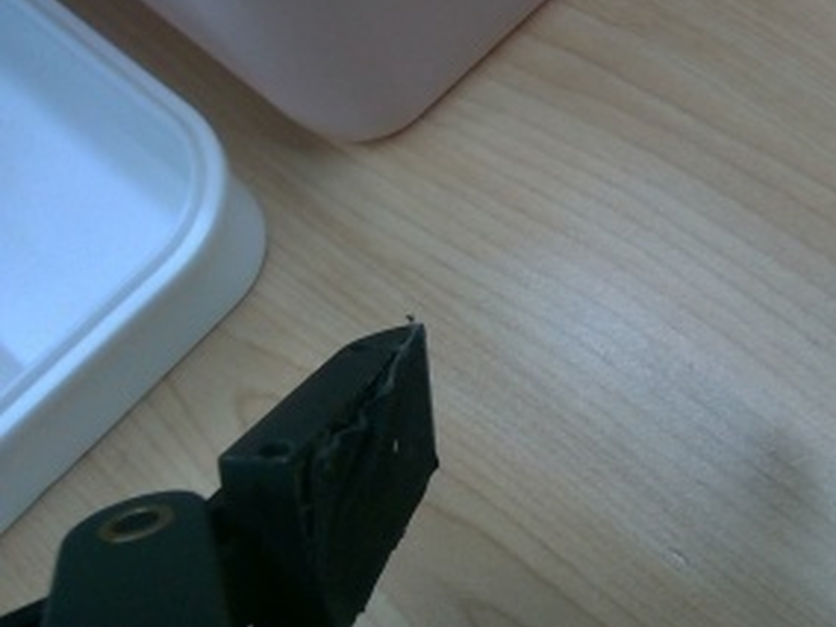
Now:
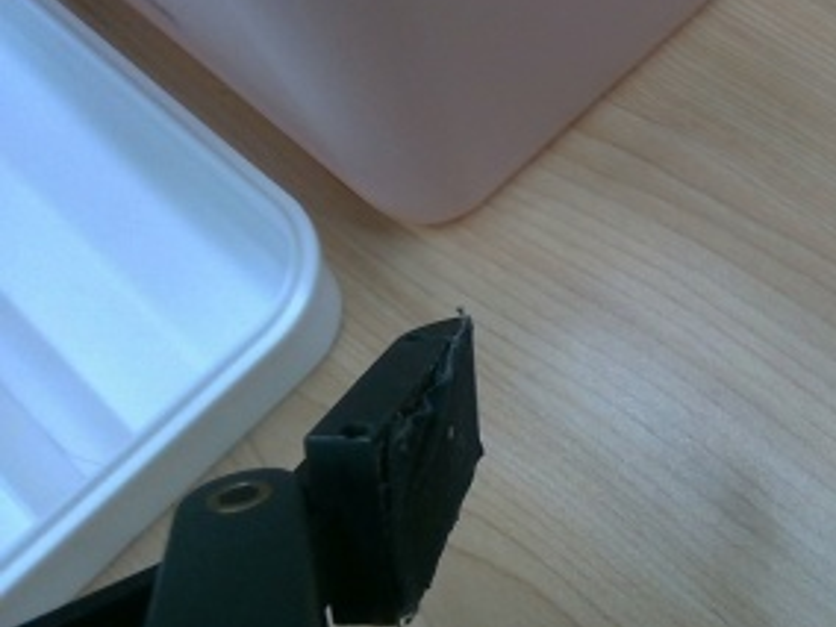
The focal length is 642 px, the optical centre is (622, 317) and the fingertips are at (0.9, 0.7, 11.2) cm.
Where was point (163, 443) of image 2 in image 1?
[53, 385]
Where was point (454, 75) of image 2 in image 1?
out of view
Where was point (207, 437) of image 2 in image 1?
[110, 380]
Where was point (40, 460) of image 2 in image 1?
out of view
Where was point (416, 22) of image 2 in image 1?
out of view
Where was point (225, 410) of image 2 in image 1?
[125, 349]
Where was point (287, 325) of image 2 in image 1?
[187, 255]
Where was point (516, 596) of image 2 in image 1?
[464, 540]
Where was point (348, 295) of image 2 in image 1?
[274, 222]
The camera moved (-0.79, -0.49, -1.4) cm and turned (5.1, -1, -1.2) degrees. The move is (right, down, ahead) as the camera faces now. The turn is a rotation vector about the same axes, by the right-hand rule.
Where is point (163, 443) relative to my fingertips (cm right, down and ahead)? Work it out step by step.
In image 1: (53, 385)
Lens distortion: small
Corrected for the turn = (53, 385) rotated by (-5.1, 1, 1.2) degrees = (64, 430)
Disparity in x = 64 - 163 = -99 px
Pixels from centre = 64 - 622 = -558 px
Depth = (focal length × move right - pixels from centre × move ahead) / disparity = (642 × (-0.79) - (-558) × (-1.4)) / (-99) = (-507.18 - 781.2) / (-99) = -1288.38 / (-99) = 13.0 cm
Right of the camera = (x - centre x) × depth / focal length = (163 - 622) × 13.0 / 642 = -9.3 cm
Down from the camera = (y - centre y) × depth / focal length = (443 - 317) × 13.0 / 642 = 2.6 cm
Offset = (right, down, depth) - fingertips = (-9.3, 2.6, 13.0) - (0.9, 0.7, 11.2) = (-10.2, 1.9, 1.8) cm
Would the fingertips close on that exact spot? no
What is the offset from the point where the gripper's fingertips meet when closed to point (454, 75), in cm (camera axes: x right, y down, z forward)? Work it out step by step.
In image 1: out of view, so can't triangulate
Depth ≈ 13.8 cm
Right of the camera = (x - centre x) × depth / focal length = (454 - 622) × 13.8 / 642 = -3.6 cm
Down from the camera = (y - centre y) × depth / focal length = (75 - 317) × 13.8 / 642 = -5.2 cm
Offset = (right, down, depth) - fingertips = (-3.6, -5.2, 13.8) - (0.9, 0.7, 11.2) = (-4.5, -5.9, 2.6) cm
Would the fingertips close on that exact spot? no
